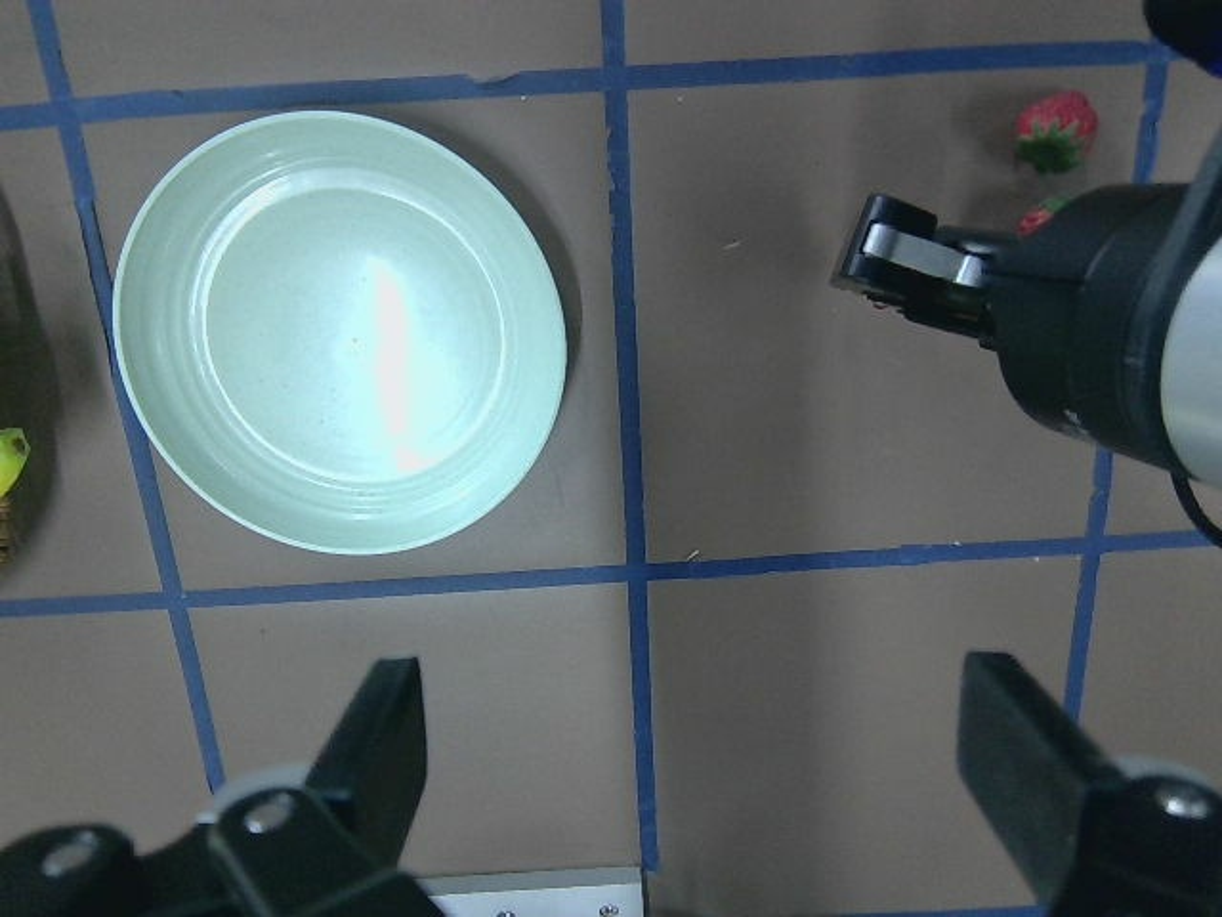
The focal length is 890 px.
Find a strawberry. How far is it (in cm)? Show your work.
Pixel: (1058, 125)
Opposite edges: (1056, 94), (1056, 172)
Span in pixels = 172 - 94 = 78 px
True span: about 3.2 cm
Depth = focal length * true span / span in pixels = 890 * 3.2 / 78 = 36.5 cm
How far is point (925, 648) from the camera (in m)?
0.481
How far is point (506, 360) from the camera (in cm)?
41.3
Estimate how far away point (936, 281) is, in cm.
28.2
